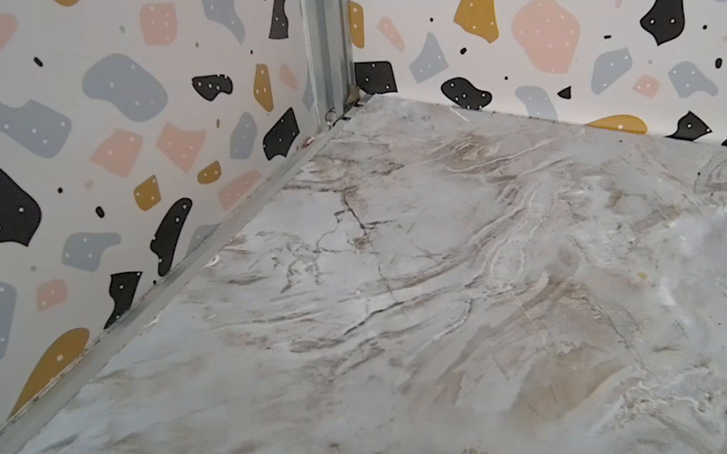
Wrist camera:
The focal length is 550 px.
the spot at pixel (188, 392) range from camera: 27 centimetres
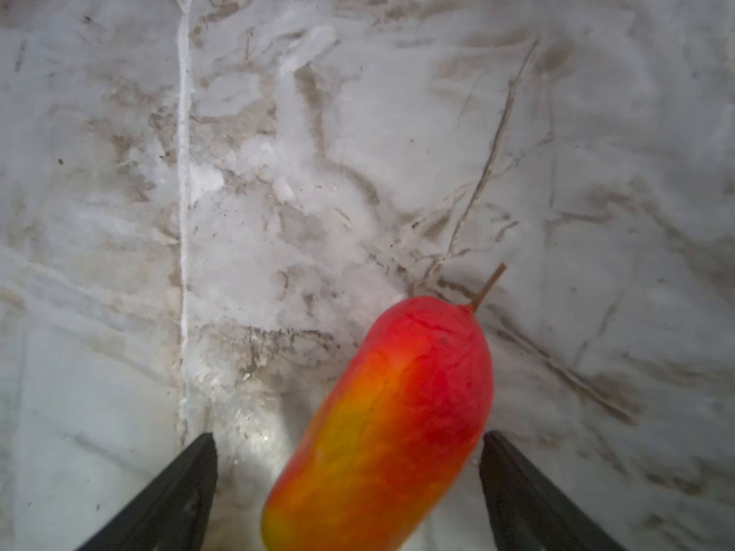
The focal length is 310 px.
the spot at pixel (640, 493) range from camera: 11 centimetres
